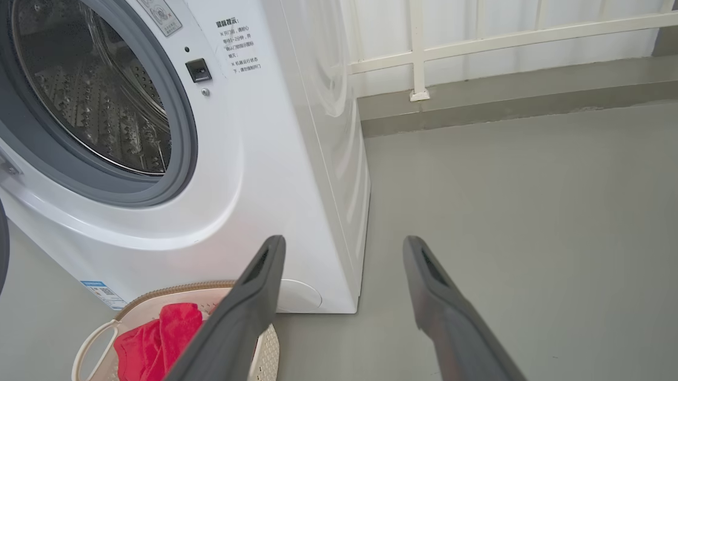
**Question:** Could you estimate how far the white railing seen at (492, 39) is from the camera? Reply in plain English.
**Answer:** The depth of the white railing seen at (492, 39) is 111.3 centimetres.

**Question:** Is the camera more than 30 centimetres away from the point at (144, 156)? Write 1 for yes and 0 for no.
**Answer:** 1

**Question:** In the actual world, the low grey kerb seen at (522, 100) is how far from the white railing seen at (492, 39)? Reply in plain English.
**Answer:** distance from the low grey kerb seen at (522, 100) to the white railing seen at (492, 39) is roughly 25.7 centimetres

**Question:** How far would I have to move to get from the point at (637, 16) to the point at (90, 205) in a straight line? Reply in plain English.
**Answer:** The 3D distance between the point at (637, 16) and the point at (90, 205) comes to 165.0 centimetres.

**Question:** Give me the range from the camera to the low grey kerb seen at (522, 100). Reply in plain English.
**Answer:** From the lens, the low grey kerb seen at (522, 100) is about 104.0 centimetres away.

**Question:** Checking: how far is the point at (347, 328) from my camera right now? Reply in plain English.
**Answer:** The estimated depth of the point at (347, 328) from the camera is 53.9 centimetres.

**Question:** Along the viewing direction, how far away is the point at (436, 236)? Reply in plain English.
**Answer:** The distance between the camera and the point at (436, 236) comes out to 68.7 centimetres.

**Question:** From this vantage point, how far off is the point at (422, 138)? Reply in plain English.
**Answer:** Looking through the camera, the point at (422, 138) is about 110.2 centimetres away.

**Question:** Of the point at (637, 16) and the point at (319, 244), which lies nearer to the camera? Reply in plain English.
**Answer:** Of the point at (637, 16) and the point at (319, 244), nearest the camera position is the point at (319, 244).

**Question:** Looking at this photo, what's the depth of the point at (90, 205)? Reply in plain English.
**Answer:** The estimated depth of the point at (90, 205) from the camera is 48.1 centimetres.

